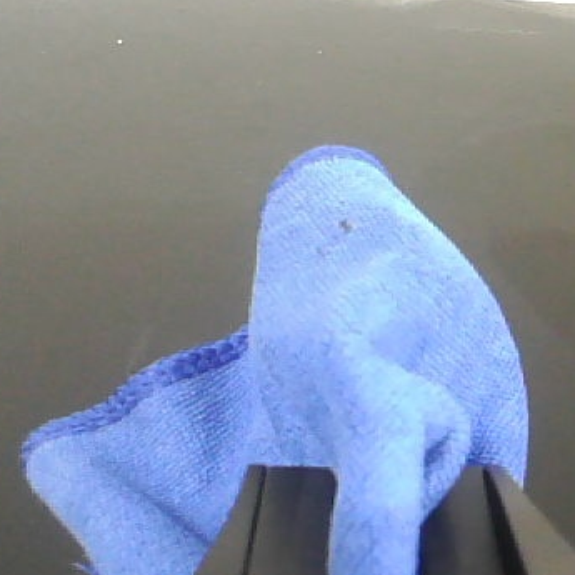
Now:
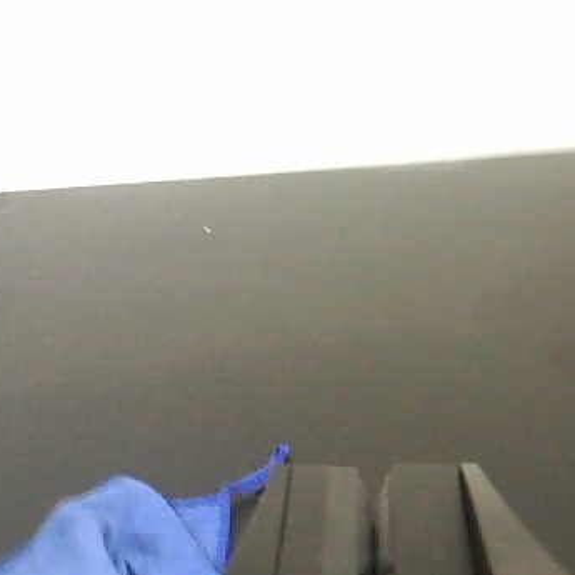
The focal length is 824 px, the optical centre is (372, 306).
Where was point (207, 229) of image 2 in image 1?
[121, 40]
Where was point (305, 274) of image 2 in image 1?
[232, 115]
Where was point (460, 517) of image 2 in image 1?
on the gripper
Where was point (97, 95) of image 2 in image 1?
out of view
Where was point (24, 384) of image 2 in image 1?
out of view
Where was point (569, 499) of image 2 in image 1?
hidden
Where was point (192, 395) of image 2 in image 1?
[91, 250]
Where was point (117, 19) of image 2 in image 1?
out of view
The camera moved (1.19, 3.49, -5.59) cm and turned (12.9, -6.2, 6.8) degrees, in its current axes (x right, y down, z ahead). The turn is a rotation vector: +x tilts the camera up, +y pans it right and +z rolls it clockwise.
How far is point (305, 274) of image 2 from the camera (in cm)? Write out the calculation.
Same point in image 1: (232, 115)
Lens distortion: small
Corrected for the turn = (232, 115) rotated by (-12.9, 6.2, -6.8) degrees = (315, 317)
Parallax in y = 317 − 274 = 43 px
Pixels from centre = 317 − 306 = 11 px
Depth = (focal length × move down − pixels from centre × move ahead) ÷ parallax = (824 × 3.49 − 11 × (-5.59)) ÷ 43 = (2875.76 − (-61.49)) ÷ 43 = 2937.25 ÷ 43 = 68.3 cm
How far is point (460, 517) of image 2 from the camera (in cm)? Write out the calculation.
Same point in image 1: it moves with the camera, so can't triangulate
Depth by eye ≈ 10.4 cm
